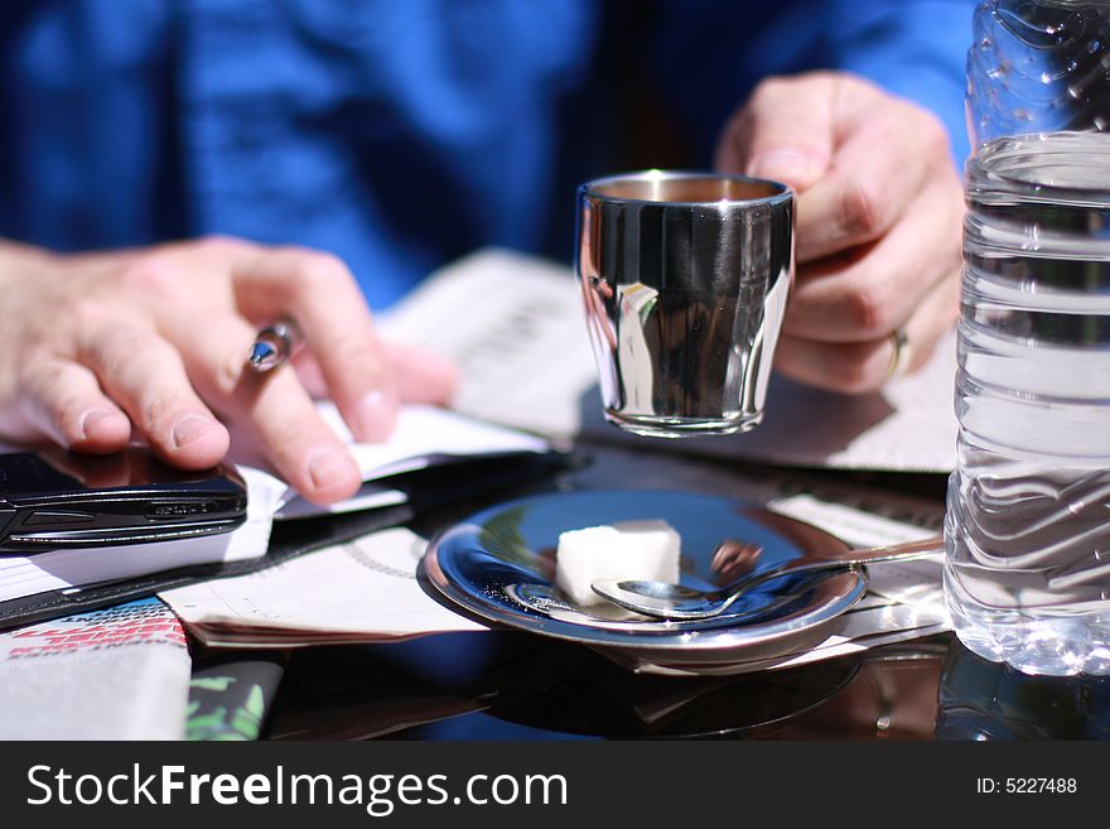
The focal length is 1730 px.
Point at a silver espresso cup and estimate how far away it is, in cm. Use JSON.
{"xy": [684, 297], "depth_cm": 41.6}
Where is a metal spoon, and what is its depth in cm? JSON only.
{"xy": [728, 594], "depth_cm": 43.7}
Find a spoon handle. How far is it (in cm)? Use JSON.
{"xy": [831, 563], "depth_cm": 43.8}
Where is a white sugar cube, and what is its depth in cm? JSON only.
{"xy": [614, 557], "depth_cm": 43.7}
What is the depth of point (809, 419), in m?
0.578
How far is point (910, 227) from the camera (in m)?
0.521
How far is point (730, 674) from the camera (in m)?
0.413
